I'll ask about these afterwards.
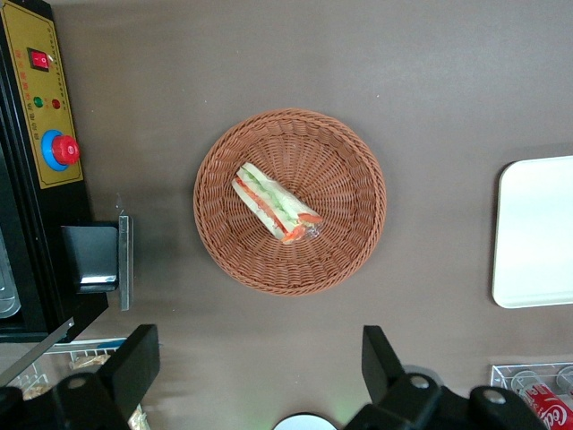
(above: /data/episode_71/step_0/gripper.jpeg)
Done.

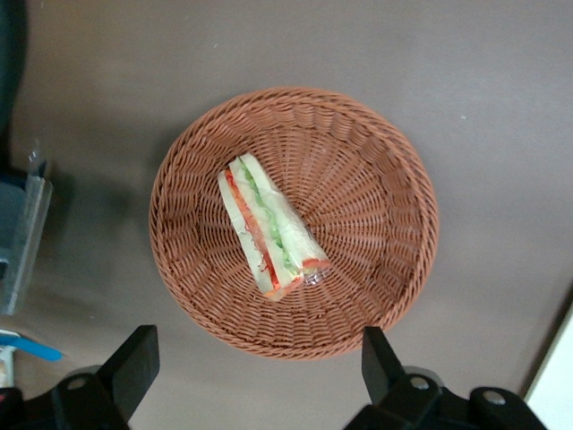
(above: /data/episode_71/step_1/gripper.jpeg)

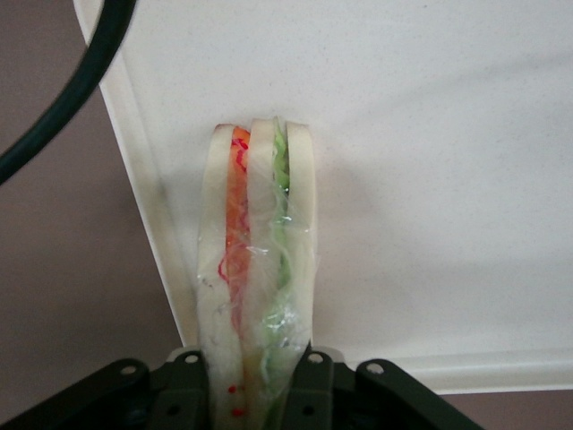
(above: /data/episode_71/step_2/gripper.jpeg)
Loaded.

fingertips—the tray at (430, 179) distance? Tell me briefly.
The fingertips are 4.4 inches from the tray at (430, 179).

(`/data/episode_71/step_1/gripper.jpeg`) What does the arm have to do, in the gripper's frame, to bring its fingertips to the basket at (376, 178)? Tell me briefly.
4.2 inches to the right, 2.4 inches up and 8.6 inches forward, gripper frame.

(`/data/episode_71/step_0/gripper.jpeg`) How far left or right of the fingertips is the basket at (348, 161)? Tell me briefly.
It's 4.2 inches to the right.

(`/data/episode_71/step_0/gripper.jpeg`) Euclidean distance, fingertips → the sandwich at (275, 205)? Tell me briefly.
Something like 12.7 inches.

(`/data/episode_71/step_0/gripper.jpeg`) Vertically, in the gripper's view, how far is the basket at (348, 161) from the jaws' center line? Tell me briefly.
Moving 3.1 inches up aligns it.

